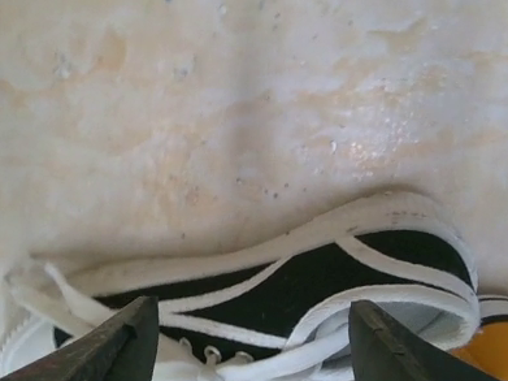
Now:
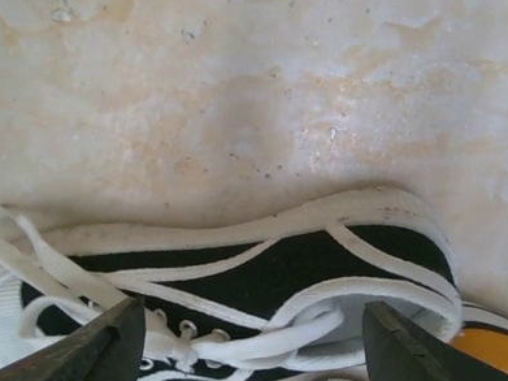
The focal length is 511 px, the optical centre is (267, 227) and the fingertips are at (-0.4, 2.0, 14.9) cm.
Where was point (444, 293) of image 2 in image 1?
[458, 291]
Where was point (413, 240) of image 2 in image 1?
[422, 241]
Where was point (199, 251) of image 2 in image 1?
[215, 278]
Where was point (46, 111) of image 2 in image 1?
[59, 162]
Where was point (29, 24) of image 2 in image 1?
[33, 84]
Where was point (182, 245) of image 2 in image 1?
[199, 273]
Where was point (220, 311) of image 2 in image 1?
[240, 334]
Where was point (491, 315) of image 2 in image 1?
out of view
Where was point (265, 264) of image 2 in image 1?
[278, 283]
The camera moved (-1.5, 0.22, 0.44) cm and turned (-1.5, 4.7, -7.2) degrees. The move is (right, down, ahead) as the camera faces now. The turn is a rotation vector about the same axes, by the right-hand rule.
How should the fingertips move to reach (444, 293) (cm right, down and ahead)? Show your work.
Match in image 1: (458, 291)
Lens distortion: small
Without the rotation = (458, 291) rotated by (1.5, -4.7, 7.2) degrees = (403, 296)
Shift in x = 403 - 444 = -41 px
Pixels from centre = 403 - 267 = 136 px
Depth = (focal length × move right - pixels from centre × move ahead) / shift = (511 × (-1.5) - 136 × 0.44) / (-41) = (-766.5 - 59.84) / (-41) = -826.34 / (-41) = 20.2 cm
Right of the camera = (x - centre x) × depth / focal length = (444 - 267) × 20.2 / 511 = 7.0 cm
Down from the camera = (y - centre y) × depth / focal length = (293 - 227) × 20.2 / 511 = 2.6 cm
Offset = (right, down, depth) - fingertips = (7.0, 2.6, 20.2) - (-0.4, 2.0, 14.9) = (7.4, 0.6, 5.3) cm
Would closing now pinch that exact spot? no
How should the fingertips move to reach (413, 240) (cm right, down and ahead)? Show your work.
Match in image 1: (422, 241)
Lens distortion: small
Without the rotation = (422, 241) rotated by (1.5, -4.7, 7.2) degrees = (375, 244)
Shift in x = 375 - 413 = -38 px
Pixels from centre = 375 - 267 = 108 px
Depth = (focal length × move right - pixels from centre × move ahead) / shift = (511 × (-1.5) - 108 × 0.44) / (-38) = (-766.5 - 47.52) / (-38) = -814.02 / (-38) = 21.4 cm
Right of the camera = (x - centre x) × depth / focal length = (413 - 267) × 21.4 / 511 = 6.1 cm
Down from the camera = (y - centre y) × depth / focal length = (240 - 227) × 21.4 / 511 = 0.5 cm
Offset = (right, down, depth) - fingertips = (6.1, 0.5, 21.4) - (-0.4, 2.0, 14.9) = (6.5, -1.5, 6.5) cm
Would closing now pinch that exact spot? no
